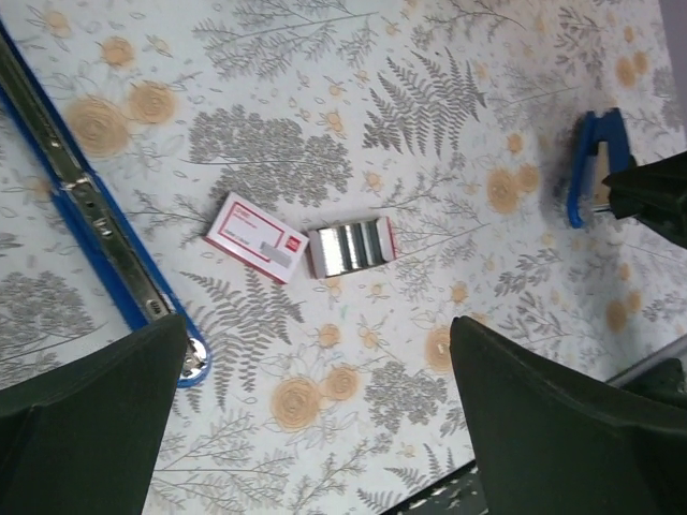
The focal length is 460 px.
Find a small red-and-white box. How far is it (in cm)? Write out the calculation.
Pixel: (248, 233)
Endpoints: (218, 215), (300, 262)
Span in the image = sqrt((300 - 218)**2 + (262 - 215)**2) = 95 px
Real span ~ 6.9 cm
Depth = focal length * real span / span in the image = 460 * 6.9 / 95 = 33.4 cm
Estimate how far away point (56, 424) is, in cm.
7.7
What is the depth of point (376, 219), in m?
0.392
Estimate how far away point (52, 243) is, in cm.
28.3
